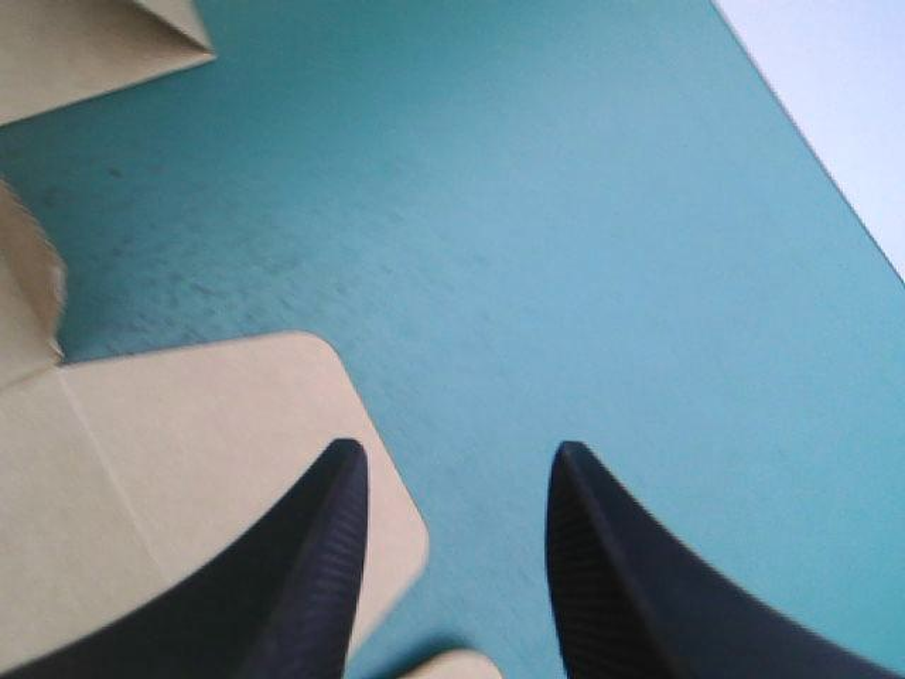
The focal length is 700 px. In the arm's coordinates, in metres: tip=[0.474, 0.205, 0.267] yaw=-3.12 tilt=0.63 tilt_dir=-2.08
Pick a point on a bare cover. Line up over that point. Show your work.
Bare cover: pixel (241, 439)
Going straight down, the gripper lands at: (297, 449)
Offset right in the image: about -0.023 m
Offset up in the image: about 0.004 m
Image right, in the arm's axes = (cos(yaw), sin(yaw)) = (cos(-3.12), sin(-3.12)) = (-1.000, -0.022)
Image up, in the arm's axes = (-sin(yaw), cos(yaw)) = (0.022, -1.000)
Move = offset right * image right + offset up * image up = -0.023 * (-1.000, -0.022) + 0.004 * (0.022, -1.000) = (0.023, -0.003) m
Target = tip + move = (0.474, 0.205) + (0.023, -0.003) = (0.497, 0.202) m
Distance to move = sqrt(0.023^2 + (-0.003)^2) = 0.023 m
Lined up already (within 0.02 m)? 0.023 >= 0.02, so no
